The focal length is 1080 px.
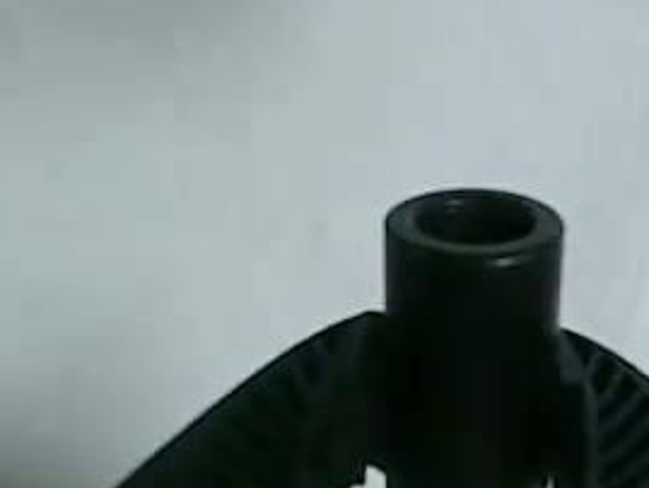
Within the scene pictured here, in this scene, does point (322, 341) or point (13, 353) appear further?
point (13, 353)

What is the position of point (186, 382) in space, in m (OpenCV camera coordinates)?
(-0.027, 0.028, 0.228)

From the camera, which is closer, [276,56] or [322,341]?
[322,341]

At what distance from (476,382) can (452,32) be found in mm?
102

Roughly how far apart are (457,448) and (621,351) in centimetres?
10.4

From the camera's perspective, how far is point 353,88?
21.2cm

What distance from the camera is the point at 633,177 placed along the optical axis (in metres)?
0.212

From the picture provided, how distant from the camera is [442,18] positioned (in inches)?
8.15

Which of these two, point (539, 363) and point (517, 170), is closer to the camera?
point (539, 363)

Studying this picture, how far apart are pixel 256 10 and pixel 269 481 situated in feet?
0.405

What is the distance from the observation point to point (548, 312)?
0.408 ft

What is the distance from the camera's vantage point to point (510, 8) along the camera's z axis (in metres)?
0.206

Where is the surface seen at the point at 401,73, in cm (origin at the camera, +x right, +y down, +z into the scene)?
(1.5, -3.3, 21.0)

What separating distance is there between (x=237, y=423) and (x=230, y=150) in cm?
10.7

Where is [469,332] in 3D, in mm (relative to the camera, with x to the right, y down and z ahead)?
(16, 10, 121)

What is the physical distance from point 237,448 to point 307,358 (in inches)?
0.72

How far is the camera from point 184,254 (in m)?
0.222

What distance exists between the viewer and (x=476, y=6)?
206 mm

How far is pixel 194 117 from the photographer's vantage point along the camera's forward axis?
0.215 meters

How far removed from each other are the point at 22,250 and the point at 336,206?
2.38 inches

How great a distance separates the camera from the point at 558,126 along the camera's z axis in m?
0.210
